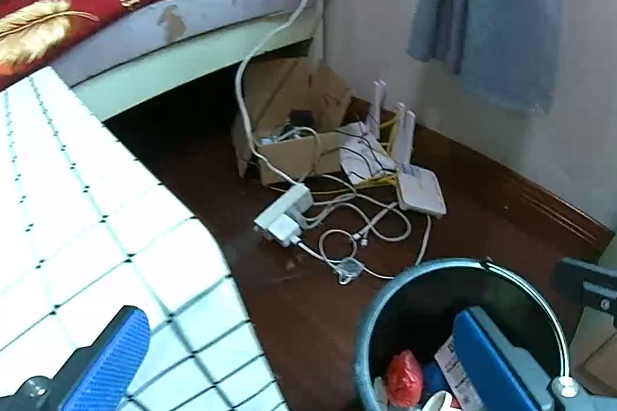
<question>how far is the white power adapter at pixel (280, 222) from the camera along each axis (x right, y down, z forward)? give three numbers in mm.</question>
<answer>(-34, 34, 712)</answer>
